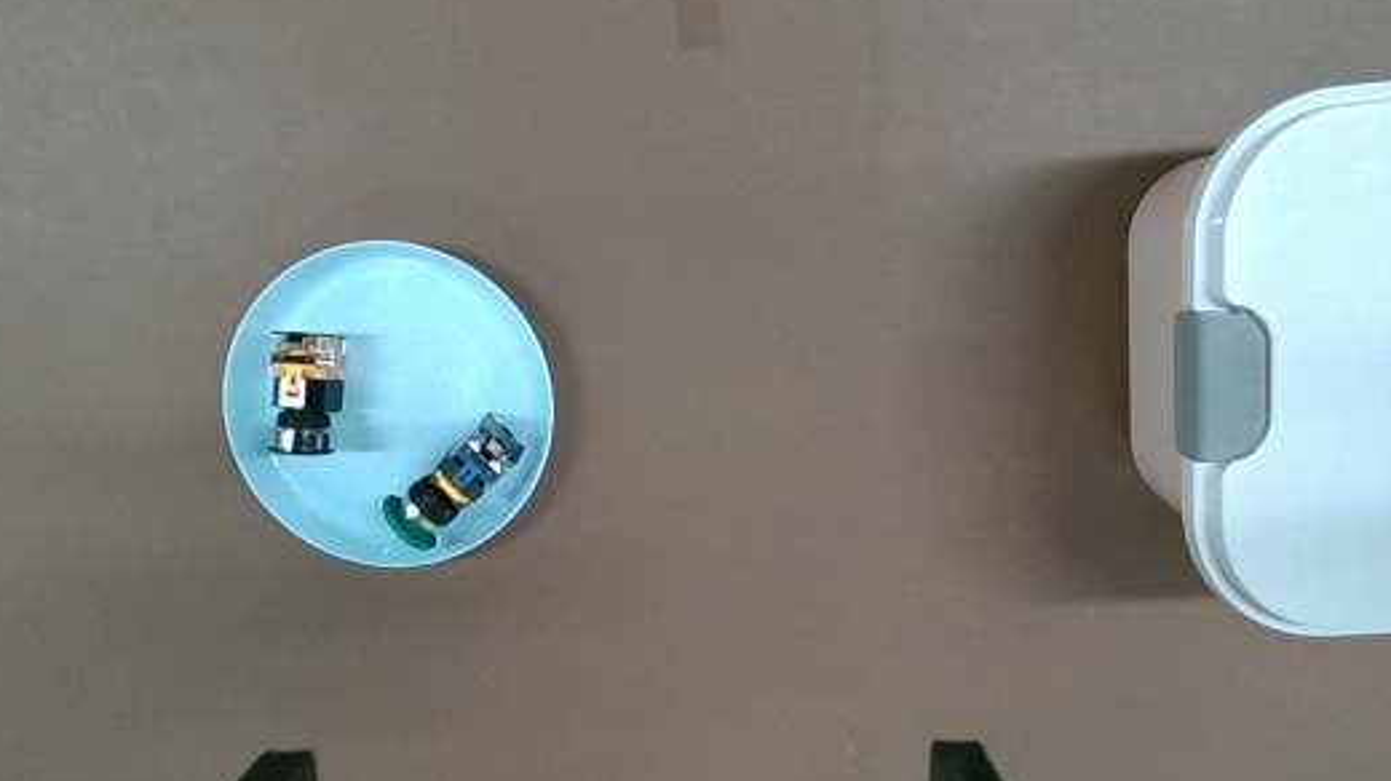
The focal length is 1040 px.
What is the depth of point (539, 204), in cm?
57.2
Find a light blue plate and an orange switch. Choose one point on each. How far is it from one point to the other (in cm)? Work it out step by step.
Light blue plate: at (423, 335), depth ~ 58.3 cm
Orange switch: at (308, 391), depth ~ 55.4 cm
Difference across the image ~ 6.3 cm
Depth difference = 58.3 - 55.4 = 2.9 cm
Distance = sqrt(difference across the image**2 + depth difference**2) = sqrt(6.3**2 + 2.9**2) = 6.9 cm
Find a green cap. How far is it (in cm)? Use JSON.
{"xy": [458, 477], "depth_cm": 56.0}
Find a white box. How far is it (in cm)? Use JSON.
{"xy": [1368, 391], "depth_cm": 42.4}
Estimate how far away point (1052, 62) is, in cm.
55.6
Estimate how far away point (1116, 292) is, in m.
0.575
